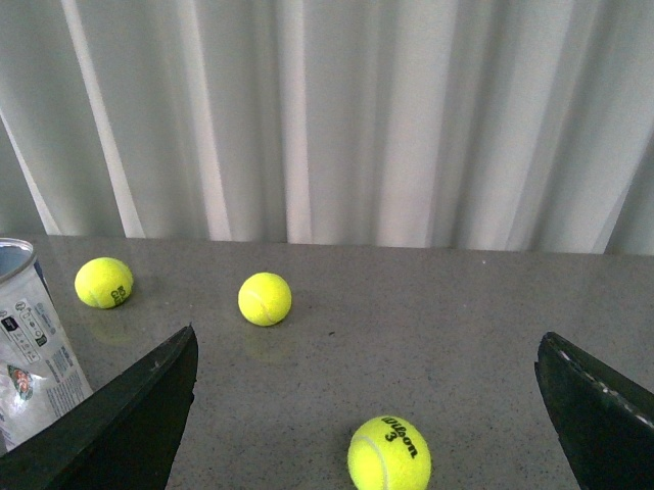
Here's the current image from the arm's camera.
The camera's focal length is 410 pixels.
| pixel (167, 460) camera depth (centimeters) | 8.6 |
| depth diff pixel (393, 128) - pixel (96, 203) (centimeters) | -12.6 |
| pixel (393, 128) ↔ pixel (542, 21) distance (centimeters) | 23.7 |
